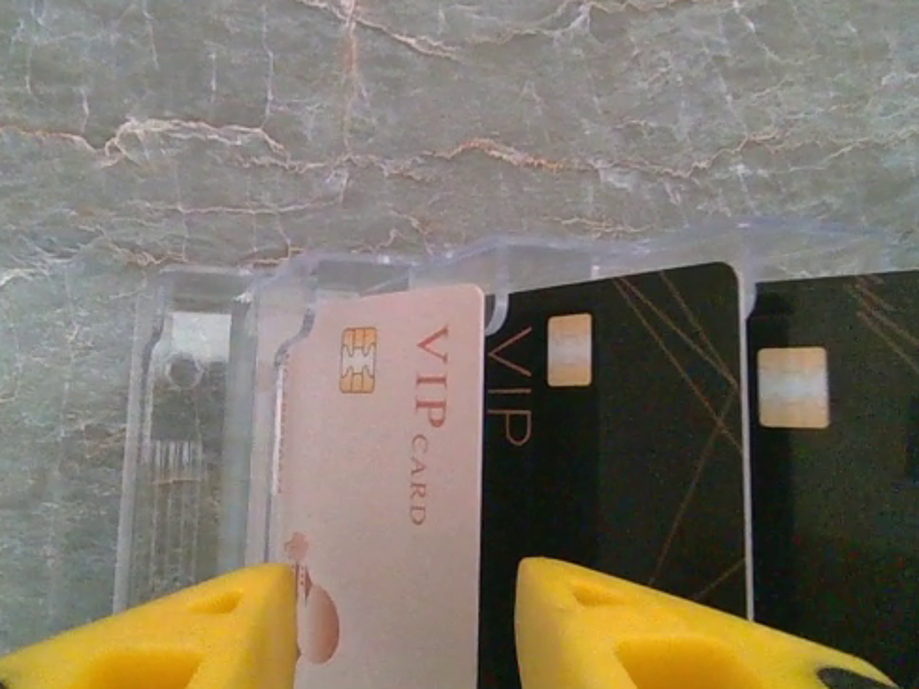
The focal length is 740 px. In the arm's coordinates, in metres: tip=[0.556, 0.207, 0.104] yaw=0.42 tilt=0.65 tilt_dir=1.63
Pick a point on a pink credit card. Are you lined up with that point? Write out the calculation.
Pink credit card: at (385, 435)
Spot straight below the gripper: (404, 592)
Offset right in the image ≈ -0.001 m
Offset up in the image ≈ 0.020 m
Image right, in the arm's axes = (cos(yaw), sin(yaw)) = (cos(0.42), sin(0.42)) = (0.913, 0.408)
Image up, in the arm's axes = (-sin(yaw), cos(yaw)) = (-0.408, 0.913)
Move = offset right × image right + offset up × image up = -0.001 × (0.913, 0.408) + 0.020 × (-0.408, 0.913) = (-0.009, 0.018) m
Goal = tip + move = (0.556, 0.207) + (-0.009, 0.018) = (0.547, 0.225) m
Distance to move = √((-0.009)² + 0.018²) = 0.02012 m
Lined up (within 0.02 m)? 0.02012 ≥ 0.02, so no
